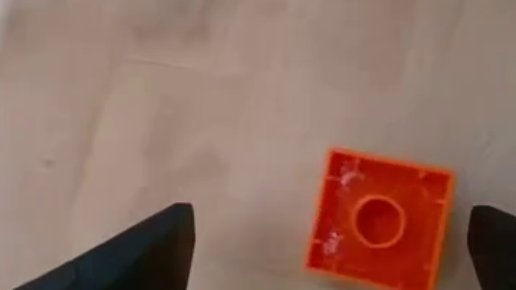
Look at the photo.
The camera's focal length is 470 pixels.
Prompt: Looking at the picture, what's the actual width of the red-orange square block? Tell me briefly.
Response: Somewhere near 3.1 cm.

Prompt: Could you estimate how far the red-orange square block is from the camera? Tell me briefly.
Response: About 11.7 cm from the camera.

